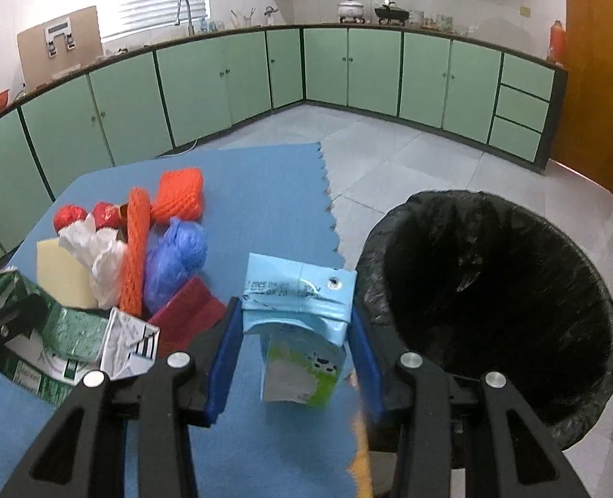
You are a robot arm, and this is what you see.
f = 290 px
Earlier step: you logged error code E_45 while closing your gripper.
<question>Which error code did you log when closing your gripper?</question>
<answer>E_45</answer>
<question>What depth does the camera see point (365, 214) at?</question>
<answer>roughly 120 cm</answer>
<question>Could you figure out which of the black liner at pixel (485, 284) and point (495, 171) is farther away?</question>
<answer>point (495, 171)</answer>
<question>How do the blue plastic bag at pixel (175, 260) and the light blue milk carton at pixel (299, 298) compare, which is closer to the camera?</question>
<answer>the light blue milk carton</answer>
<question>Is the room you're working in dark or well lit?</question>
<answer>Well lit</answer>
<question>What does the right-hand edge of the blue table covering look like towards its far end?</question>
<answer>Jagged, zigzag edge</answer>
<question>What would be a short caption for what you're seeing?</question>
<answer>Gripper holding a packet in a kitchen</answer>
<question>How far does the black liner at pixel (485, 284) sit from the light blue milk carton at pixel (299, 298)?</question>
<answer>roughly 40 cm</answer>
